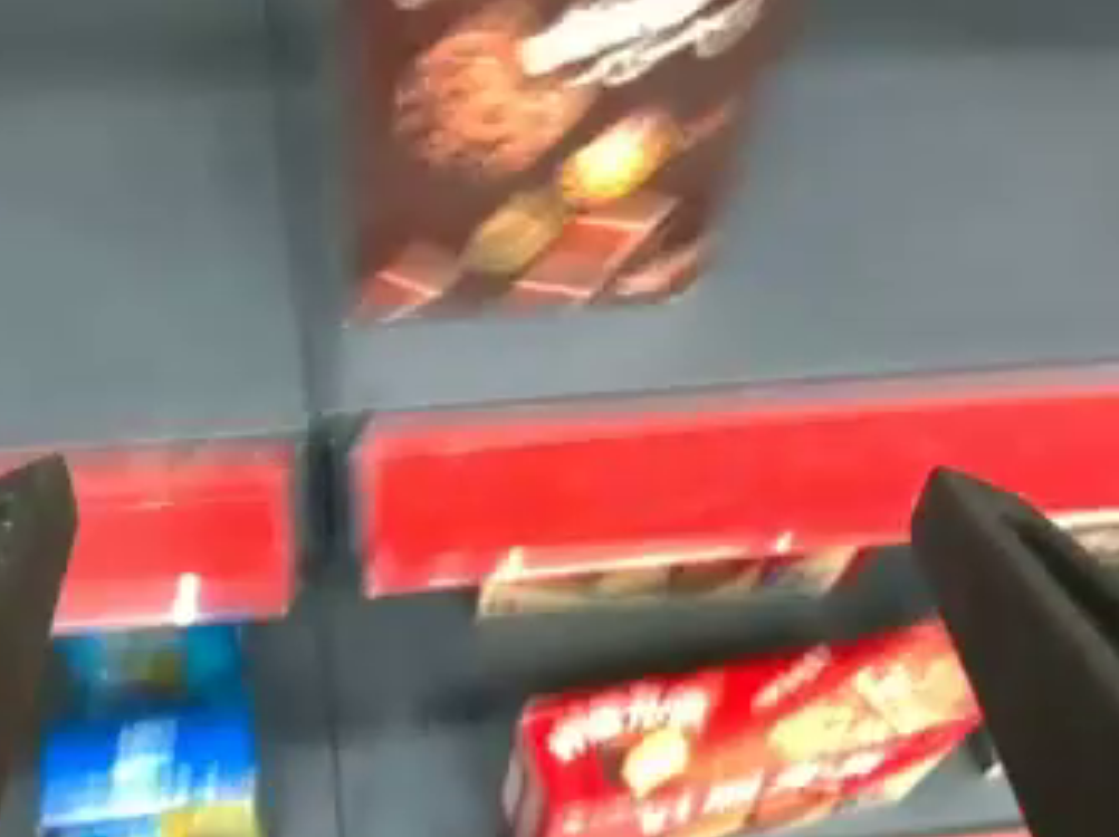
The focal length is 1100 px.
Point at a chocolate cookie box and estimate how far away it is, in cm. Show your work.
Position in the image: (567, 48)
Edges: (350, 127), (745, 127)
Span in pixels = 745 - 350 = 395 px
True span ≈ 9.0 cm
Depth = focal length * true span / span in pixels = 1100 * 9.0 / 395 = 25.1 cm
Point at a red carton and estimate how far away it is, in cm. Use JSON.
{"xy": [678, 761], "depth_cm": 53.2}
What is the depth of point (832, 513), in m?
0.29
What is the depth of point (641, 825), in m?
0.54
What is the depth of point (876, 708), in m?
0.55
